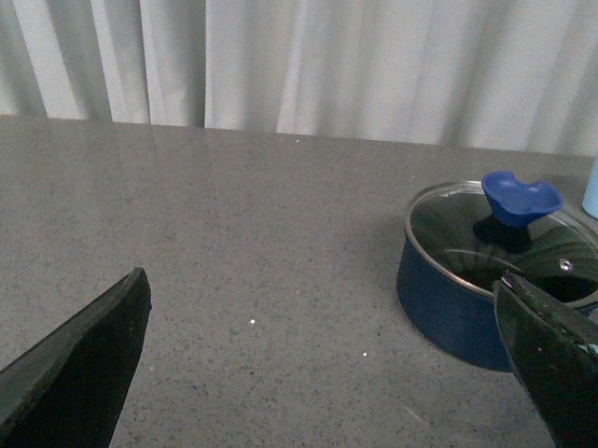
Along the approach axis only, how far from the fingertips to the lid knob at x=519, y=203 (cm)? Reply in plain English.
Along the tool axis, the lid knob at x=519, y=203 sits beyond the tool tip by 22.0 centimetres.
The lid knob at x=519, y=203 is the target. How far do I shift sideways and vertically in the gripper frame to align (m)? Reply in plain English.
In the gripper frame, pointing the fingers straight at the lid knob at x=519, y=203 calls for a shift of 0.188 metres right and 0.110 metres down.
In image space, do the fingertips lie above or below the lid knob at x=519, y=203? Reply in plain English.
In the photo, the fingertips are below the lid knob at x=519, y=203.
